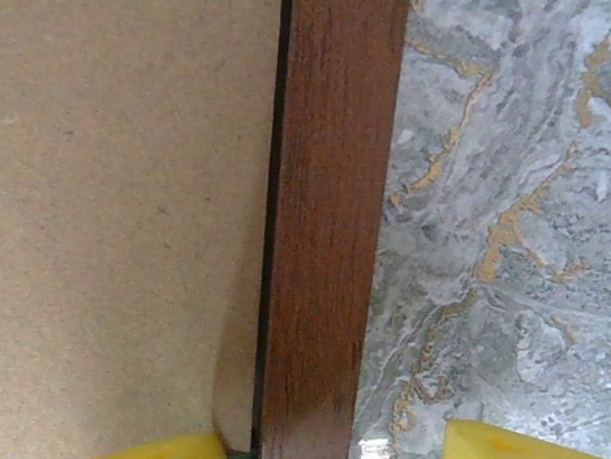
<question>Checking: how far is the board at column 85, row 176 from my camera right now?</question>
<answer>about 8.4 cm</answer>
<question>Please determine how far apart the surface at column 259, row 239 and the board at column 85, row 176 are.</question>
<answer>about 3.0 cm</answer>
<question>how far away is the surface at column 341, row 239 from the surface at column 183, row 192</question>
<answer>about 2.7 cm</answer>
<question>Compute the depth of the surface at column 408, row 114 in camera coordinates.</question>
<answer>about 8.5 cm</answer>
<question>Depth reading at the surface at column 156, row 59?</question>
<answer>about 8.0 cm</answer>
